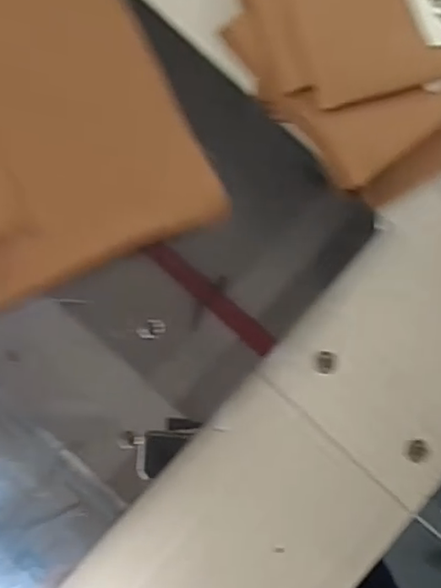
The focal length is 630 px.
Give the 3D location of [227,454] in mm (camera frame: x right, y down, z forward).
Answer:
(4, 83, 313)

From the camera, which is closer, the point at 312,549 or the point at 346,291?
the point at 312,549

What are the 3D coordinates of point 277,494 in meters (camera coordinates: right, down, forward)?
(0.030, 0.103, 0.310)

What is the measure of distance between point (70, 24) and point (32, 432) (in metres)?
0.204

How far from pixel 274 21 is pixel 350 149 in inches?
3.16

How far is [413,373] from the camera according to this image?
1.084 feet

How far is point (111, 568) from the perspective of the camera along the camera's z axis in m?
0.290

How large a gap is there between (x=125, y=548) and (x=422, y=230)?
23.0 cm

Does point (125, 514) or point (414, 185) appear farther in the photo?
point (414, 185)

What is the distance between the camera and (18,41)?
1.118 feet

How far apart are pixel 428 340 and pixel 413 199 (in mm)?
79

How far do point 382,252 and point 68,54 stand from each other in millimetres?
188

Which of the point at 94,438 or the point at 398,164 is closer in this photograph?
the point at 94,438

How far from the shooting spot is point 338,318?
33.6 cm

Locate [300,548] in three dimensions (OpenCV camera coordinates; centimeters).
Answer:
(4.1, 13.0, 30.3)

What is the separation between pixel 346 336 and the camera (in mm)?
334

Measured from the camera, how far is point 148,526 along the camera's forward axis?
11.74 inches

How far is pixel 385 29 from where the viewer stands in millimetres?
351

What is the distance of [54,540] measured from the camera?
0.285 meters

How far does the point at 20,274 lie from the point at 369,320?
0.586ft

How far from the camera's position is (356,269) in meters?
0.341
